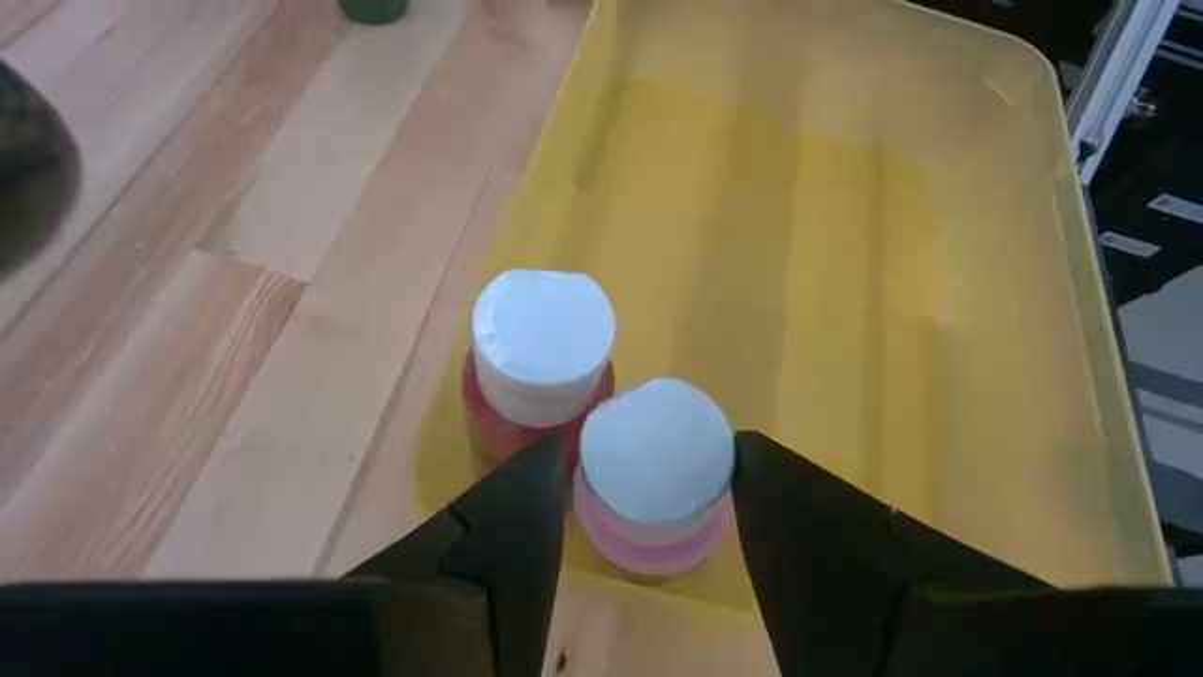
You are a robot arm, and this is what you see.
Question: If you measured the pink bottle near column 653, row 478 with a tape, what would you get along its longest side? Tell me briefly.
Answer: Tip to tip, the pink bottle near column 653, row 478 measures about 3.6cm.

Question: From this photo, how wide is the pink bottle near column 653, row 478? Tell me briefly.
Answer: For the pink bottle near column 653, row 478, the width is 2.5cm.

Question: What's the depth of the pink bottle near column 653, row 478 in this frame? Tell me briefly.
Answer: From the lens, the pink bottle near column 653, row 478 is about 9.9cm away.

